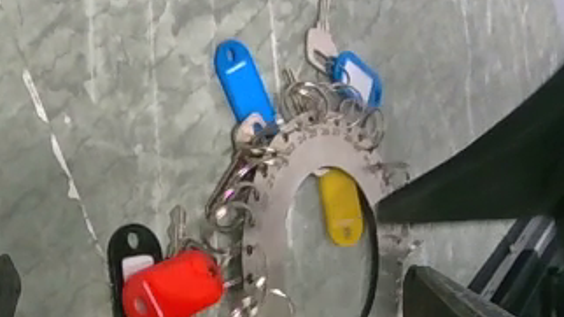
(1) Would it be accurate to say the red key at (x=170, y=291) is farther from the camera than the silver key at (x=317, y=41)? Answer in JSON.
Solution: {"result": "no"}
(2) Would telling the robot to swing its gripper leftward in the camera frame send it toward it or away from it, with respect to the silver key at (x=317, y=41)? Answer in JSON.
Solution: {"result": "away from it"}
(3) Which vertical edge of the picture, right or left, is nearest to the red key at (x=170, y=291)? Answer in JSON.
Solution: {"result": "left"}
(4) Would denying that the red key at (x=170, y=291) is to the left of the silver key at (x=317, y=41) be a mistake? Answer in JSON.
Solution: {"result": "yes"}
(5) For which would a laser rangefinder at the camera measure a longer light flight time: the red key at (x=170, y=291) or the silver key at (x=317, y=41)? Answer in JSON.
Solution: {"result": "the silver key"}
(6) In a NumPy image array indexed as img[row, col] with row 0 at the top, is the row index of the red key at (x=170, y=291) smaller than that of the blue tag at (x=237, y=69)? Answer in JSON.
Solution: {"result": "no"}
